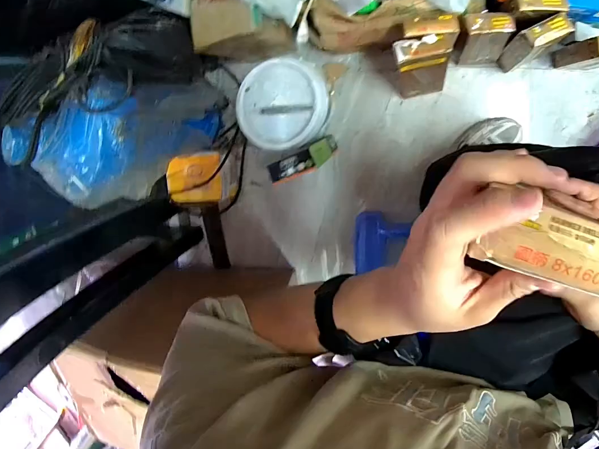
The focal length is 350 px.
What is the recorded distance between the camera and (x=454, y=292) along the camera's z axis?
171mm

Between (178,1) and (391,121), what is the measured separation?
58.5 centimetres

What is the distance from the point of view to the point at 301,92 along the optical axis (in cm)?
60.4

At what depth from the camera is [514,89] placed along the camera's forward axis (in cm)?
63.3

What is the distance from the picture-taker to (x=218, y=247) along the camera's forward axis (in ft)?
3.066

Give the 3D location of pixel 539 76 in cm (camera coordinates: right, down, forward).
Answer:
(52.9, -34.5, 60.4)

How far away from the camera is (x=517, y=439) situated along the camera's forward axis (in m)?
0.230

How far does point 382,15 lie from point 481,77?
29.8 cm

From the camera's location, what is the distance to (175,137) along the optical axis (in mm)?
609

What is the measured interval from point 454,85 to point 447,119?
81mm

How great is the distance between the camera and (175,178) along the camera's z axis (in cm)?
82.0

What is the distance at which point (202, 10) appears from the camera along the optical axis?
0.503 metres

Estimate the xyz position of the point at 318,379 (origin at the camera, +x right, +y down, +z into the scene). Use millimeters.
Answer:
(9, 128, 271)

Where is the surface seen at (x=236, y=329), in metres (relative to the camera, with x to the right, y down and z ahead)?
(-0.066, 0.101, 0.327)

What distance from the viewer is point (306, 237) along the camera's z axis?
2.886 feet
